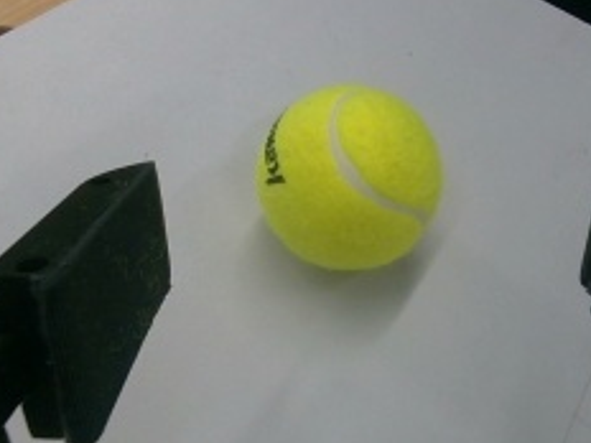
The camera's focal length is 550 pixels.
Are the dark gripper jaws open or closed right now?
The gripper jaws are open.
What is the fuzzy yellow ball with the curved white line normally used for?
It is normally used for playing tennis.
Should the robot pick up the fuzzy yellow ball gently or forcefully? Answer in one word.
Gently
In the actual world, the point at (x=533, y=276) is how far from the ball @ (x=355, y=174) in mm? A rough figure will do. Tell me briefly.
approx 107 millimetres
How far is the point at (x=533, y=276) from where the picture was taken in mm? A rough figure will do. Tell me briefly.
Roughly 227 millimetres from the viewpoint.
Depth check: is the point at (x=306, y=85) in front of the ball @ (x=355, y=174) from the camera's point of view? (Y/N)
N
